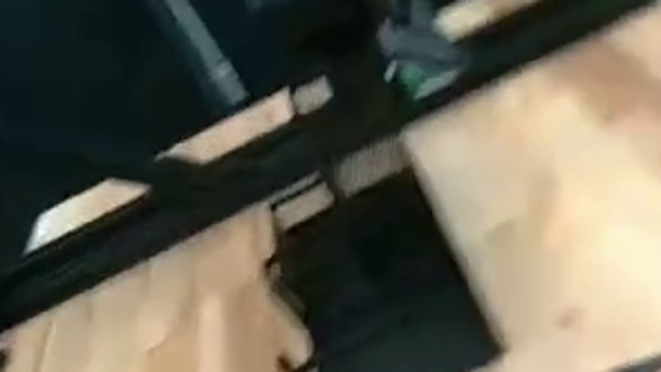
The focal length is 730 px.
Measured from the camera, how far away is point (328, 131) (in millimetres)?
613

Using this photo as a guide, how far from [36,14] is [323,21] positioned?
0.95 m

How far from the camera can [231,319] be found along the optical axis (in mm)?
506

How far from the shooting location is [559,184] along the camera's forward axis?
1.492 ft

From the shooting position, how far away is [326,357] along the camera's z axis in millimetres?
422

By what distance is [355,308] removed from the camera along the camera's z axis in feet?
1.47

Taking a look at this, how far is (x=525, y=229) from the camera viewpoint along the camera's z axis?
1.433 ft

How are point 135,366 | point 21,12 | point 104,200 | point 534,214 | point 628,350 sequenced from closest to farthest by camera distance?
1. point 628,350
2. point 534,214
3. point 135,366
4. point 104,200
5. point 21,12

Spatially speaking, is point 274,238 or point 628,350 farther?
point 274,238

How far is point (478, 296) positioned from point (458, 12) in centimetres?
41.3

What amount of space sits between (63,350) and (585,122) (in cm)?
41.8

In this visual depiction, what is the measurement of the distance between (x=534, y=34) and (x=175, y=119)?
38.76 inches

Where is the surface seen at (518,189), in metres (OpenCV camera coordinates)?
(0.124, 0.002, 0.470)

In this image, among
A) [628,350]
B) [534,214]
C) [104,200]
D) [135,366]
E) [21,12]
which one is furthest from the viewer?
[21,12]

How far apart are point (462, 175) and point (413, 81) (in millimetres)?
116

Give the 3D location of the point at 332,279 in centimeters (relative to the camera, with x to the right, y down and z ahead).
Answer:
(0.3, 6.1, 47.9)

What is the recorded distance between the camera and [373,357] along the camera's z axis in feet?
1.32

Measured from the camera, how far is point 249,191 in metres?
0.61

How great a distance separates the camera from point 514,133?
525mm

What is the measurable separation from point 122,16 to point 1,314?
2.753 feet

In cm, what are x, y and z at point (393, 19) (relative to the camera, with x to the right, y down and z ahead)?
(5.4, -13.6, 61.9)

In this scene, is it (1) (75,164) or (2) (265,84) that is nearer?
(1) (75,164)

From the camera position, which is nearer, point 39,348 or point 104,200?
point 39,348
